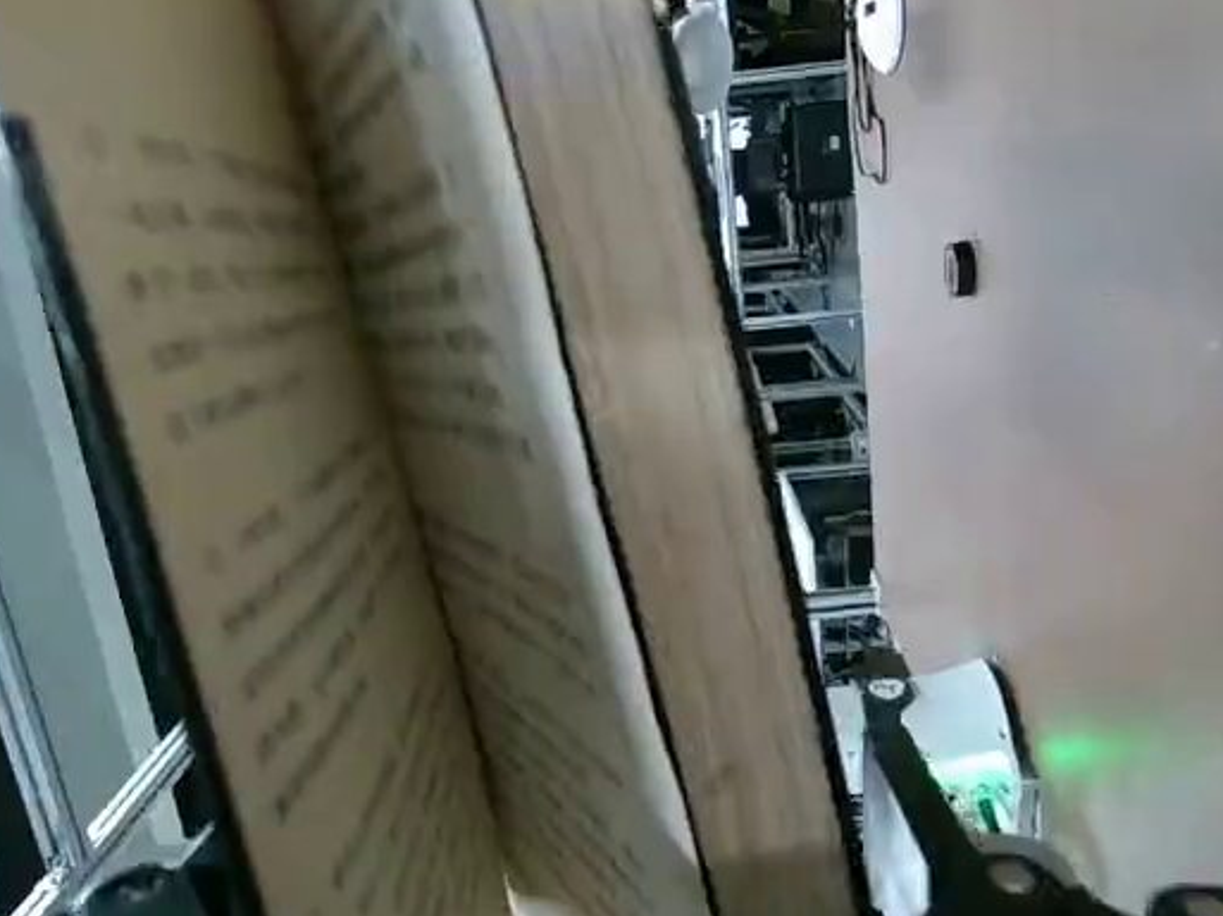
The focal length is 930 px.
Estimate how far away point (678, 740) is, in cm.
9.3
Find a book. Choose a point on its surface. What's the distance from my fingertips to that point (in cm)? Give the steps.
Where the fingertips would meet: pixel (605, 735), depth ≈ 15.6 cm
Book: pixel (337, 96), depth ≈ 12.6 cm
Ahead = object depth - fingertip depth = 12.6 - 15.6 = -3.0 cm
Right of the fingertips ≈ -3.5 cm
Down from the fingertips ≈ -9.8 cm
Total distance = √(ahead² + right² + down²) = √((-3.0)² + (-3.5)² + (-9.8)²) = 10.8 cm
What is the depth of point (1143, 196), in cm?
58.6
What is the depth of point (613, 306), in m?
0.087
